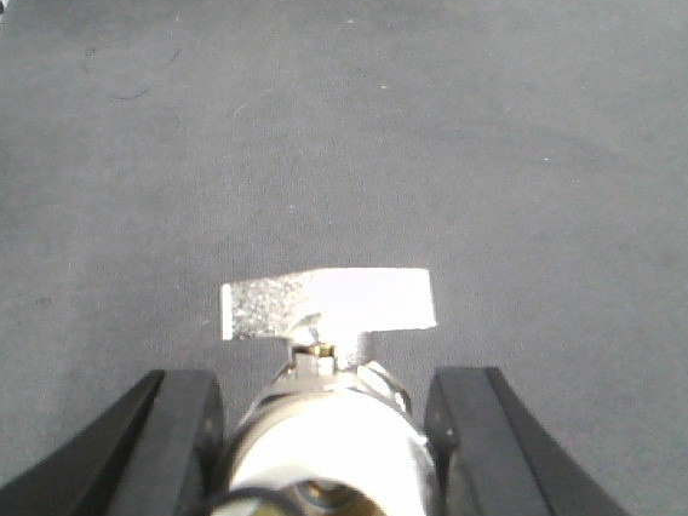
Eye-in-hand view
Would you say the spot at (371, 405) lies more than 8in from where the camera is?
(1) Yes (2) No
2
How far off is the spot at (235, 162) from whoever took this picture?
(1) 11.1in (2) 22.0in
2
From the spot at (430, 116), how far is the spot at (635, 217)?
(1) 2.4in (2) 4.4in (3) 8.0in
3
